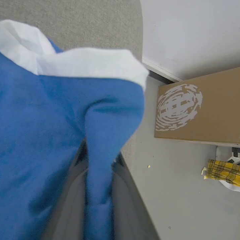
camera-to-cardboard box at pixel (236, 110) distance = 22.0 inches
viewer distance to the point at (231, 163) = 37.6 inches
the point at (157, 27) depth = 19.4 inches
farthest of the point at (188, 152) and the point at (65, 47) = the point at (188, 152)
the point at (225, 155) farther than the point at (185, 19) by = 23.0 inches
